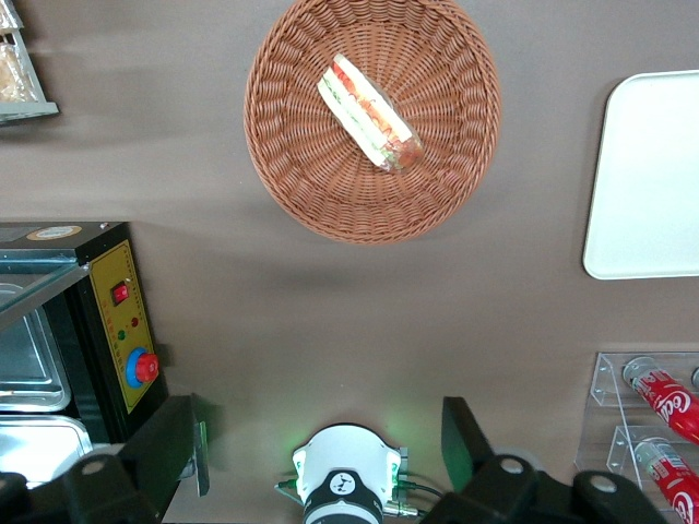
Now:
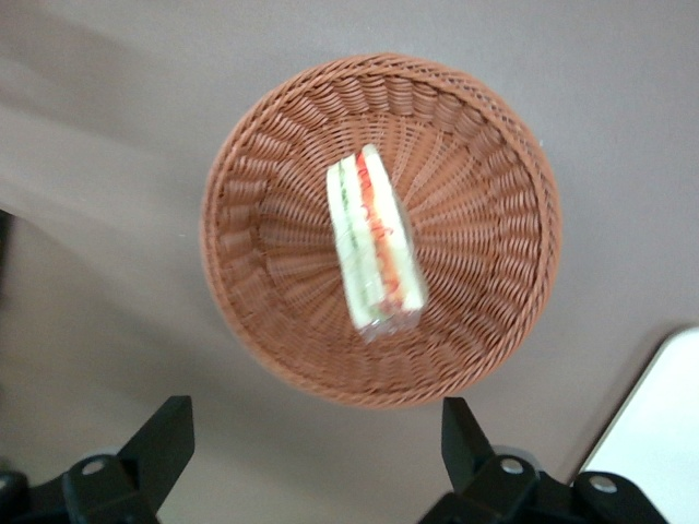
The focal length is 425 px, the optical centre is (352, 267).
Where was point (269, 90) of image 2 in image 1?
[257, 48]
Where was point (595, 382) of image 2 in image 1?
[570, 153]
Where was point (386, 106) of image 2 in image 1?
[336, 23]
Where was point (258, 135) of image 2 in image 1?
[263, 83]
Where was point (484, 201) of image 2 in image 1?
[432, 57]
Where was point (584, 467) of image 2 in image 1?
[589, 220]
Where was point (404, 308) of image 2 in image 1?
[402, 140]
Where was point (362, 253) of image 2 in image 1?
[362, 123]
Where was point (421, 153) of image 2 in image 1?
[374, 44]
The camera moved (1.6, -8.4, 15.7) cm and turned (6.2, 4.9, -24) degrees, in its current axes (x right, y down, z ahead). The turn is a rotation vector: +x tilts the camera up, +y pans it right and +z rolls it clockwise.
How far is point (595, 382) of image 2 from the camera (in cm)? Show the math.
Same point in image 1: (570, 153)
Lens distortion: small
Corrected for the turn = (570, 153) rotated by (-6.2, -4.9, 24) degrees = (541, 289)
Disparity in y = 289 − 382 = -93 px
Pixels from centre = 289 − 267 = 22 px
Depth = (focal length × move down − pixels from centre × move ahead) / disparity = (425 × (-8.4) − 22 × 15.7) / (-93) = (-3570 − 345.4) / (-93) = -3915.4 / (-93) = 42.1 cm
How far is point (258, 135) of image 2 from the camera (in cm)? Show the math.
Same point in image 1: (263, 83)
Lens distortion: small
Corrected for the turn = (263, 83) rotated by (-6.2, -4.9, 24) degrees = (302, 105)
Disparity in x = 302 − 258 = 44 px
Pixels from centre = 302 − 352 = -50 px
Depth = (focal length × move right − pixels from centre × move ahead) / disparity = (425 × 1.6 − (-50) × 15.7) / 44 = (680 − (-785)) / 44 = 1465 / 44 = 33.3 cm
